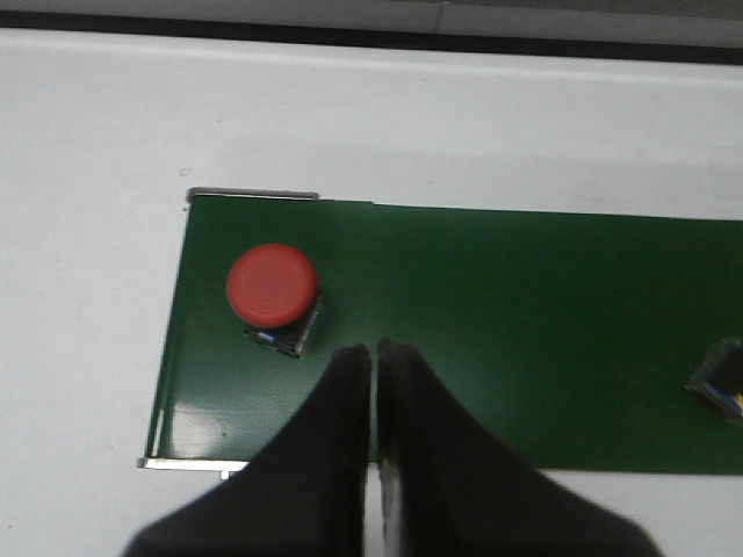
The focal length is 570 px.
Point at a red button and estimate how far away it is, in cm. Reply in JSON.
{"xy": [272, 281], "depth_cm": 25.2}
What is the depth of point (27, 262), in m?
0.395
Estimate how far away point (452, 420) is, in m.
0.081
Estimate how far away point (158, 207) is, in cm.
41.1
